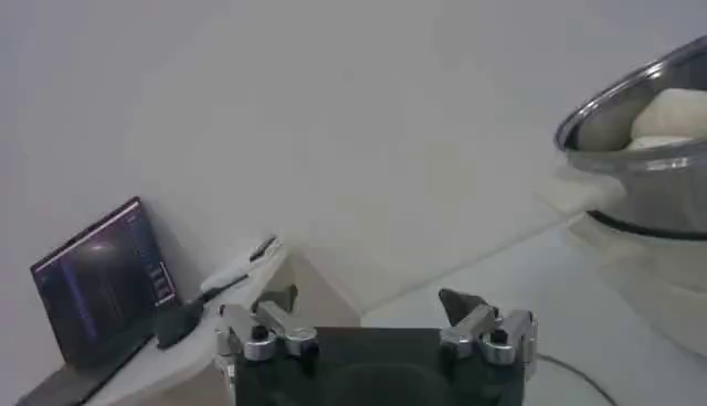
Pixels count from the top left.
What distance is the baozi at pixel (676,111) from the camera at?
0.354 meters

What distance is the point at (478,68) from the camera at?
0.599 meters

What distance is the laptop at pixel (105,281) from the camera at?
0.783 meters

What distance is the point at (692,177) from the camera at?
0.226 meters

What distance is the steamer at pixel (653,177) from the camera at?
0.246 meters

What distance is the point at (259,59) from the camera at?
0.649 meters

